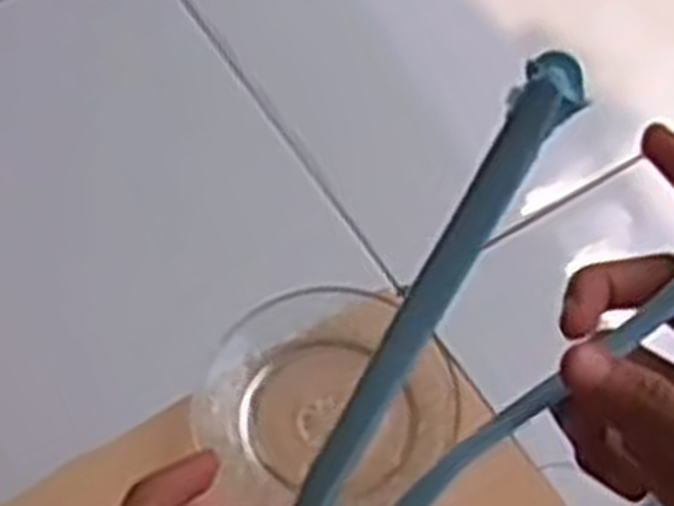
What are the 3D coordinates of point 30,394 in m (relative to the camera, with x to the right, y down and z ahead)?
(-0.219, 0.102, 0.946)

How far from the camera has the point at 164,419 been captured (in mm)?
567

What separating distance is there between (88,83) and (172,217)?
4.73 inches

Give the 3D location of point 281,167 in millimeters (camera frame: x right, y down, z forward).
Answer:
(-41, -63, 966)

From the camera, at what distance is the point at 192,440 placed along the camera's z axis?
0.565m

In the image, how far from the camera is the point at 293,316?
578 millimetres

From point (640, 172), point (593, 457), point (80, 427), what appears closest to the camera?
point (593, 457)

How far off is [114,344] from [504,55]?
384 millimetres

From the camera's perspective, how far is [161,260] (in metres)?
0.973

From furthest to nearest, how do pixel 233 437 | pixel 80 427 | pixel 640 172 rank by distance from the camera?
pixel 80 427, pixel 640 172, pixel 233 437

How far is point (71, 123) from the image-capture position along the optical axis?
987 millimetres

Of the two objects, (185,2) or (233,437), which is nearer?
(233,437)

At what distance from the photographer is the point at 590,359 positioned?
331mm

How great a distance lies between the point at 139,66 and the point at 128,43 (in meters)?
0.020

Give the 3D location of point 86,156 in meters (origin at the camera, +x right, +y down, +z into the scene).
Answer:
(-0.186, -0.072, 0.986)

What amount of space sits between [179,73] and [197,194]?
9.3cm

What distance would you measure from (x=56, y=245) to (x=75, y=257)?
0.016 m

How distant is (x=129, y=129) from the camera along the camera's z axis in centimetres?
99.0

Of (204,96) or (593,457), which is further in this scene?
(204,96)

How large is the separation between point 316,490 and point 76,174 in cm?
69.2

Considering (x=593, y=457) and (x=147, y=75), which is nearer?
(x=593, y=457)

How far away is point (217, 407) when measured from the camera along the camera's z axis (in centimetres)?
57.2

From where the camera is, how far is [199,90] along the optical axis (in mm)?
988
